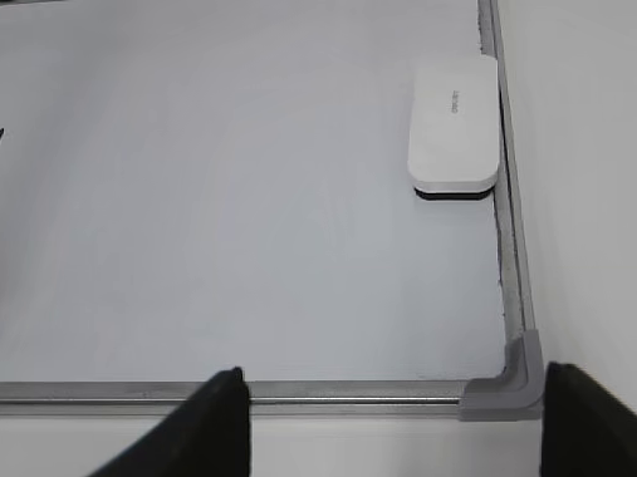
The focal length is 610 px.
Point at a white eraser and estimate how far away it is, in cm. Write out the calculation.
Position in the image: (452, 156)
Edges: (411, 127), (499, 127)
Apparent span = 499 - 411 = 88 px
Real span ≈ 6.2 cm
Depth = focal length × real span / apparent span = 610 × 6.2 / 88 = 43.0 cm
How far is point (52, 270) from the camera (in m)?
0.42
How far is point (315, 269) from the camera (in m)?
0.40
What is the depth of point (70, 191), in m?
0.46
